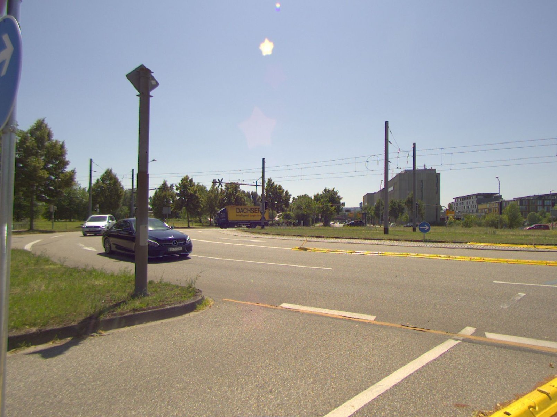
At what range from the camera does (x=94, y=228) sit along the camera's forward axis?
26.9 meters

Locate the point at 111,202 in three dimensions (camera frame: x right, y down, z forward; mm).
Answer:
(-28909, -925, 58351)

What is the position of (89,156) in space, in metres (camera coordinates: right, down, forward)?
(-23.74, -6.21, 42.41)

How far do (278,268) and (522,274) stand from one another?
594 cm

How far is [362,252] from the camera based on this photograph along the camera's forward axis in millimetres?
12471

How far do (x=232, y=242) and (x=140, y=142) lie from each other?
11119 millimetres

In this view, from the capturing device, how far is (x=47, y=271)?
758cm

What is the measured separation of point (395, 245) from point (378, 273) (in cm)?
752

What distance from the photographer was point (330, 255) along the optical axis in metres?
11.6

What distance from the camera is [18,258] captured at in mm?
9475

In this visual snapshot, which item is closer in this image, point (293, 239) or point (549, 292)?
point (549, 292)

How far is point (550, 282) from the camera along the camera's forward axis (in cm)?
742

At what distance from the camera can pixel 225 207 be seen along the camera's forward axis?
5680cm

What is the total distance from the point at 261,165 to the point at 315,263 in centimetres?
3459

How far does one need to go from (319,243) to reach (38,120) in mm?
34384

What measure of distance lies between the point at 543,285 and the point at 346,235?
13.0m

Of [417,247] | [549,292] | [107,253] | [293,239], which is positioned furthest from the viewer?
[293,239]

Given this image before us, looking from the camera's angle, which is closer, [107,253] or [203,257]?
[203,257]

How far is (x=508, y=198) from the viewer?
7526 centimetres

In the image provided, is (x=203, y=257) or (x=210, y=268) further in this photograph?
(x=203, y=257)

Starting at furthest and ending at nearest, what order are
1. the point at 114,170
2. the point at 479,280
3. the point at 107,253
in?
1. the point at 114,170
2. the point at 107,253
3. the point at 479,280

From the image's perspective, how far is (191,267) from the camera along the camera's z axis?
9.19 m

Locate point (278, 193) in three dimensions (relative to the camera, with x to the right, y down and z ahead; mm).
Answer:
(17, -3215, 73785)
